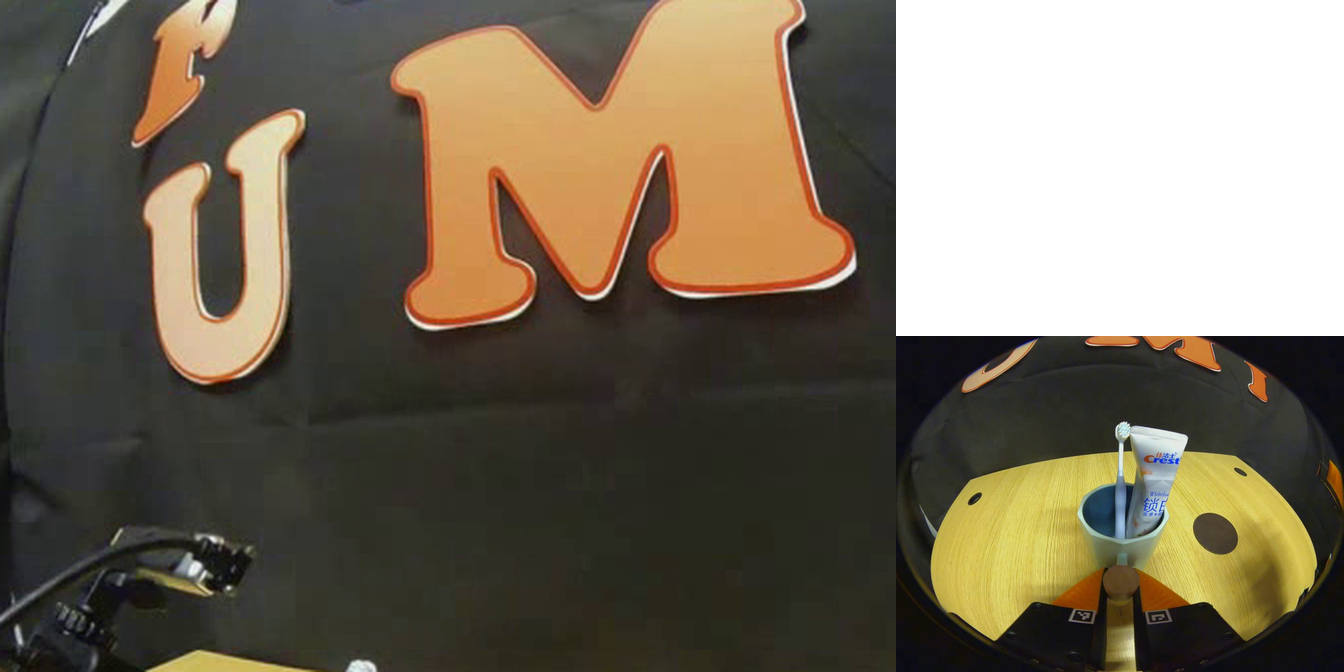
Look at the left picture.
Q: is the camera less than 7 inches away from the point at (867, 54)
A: no
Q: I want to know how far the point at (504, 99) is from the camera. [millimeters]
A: 544 millimeters
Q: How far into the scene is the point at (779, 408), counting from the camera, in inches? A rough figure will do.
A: 17 inches
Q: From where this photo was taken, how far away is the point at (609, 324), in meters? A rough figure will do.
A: 0.49 meters
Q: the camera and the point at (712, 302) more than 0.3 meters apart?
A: yes
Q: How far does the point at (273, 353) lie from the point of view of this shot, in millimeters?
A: 680 millimeters
